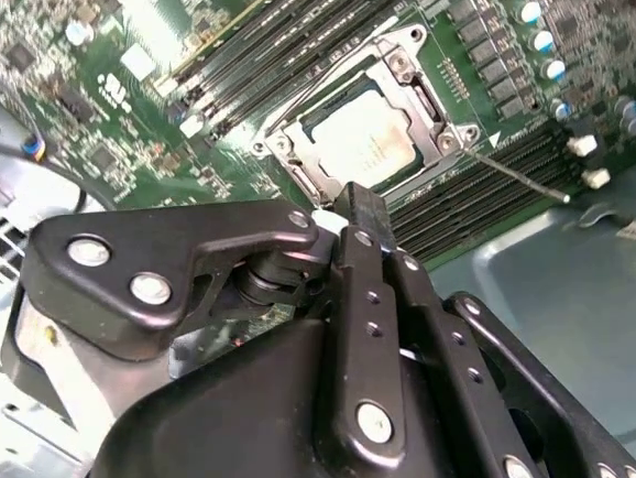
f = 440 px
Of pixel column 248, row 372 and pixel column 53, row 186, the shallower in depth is pixel column 248, row 372.
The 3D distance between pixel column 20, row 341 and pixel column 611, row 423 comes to 17.1 cm.
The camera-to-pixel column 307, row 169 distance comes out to 22.8 cm.
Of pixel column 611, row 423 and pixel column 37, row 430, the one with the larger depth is pixel column 37, row 430.
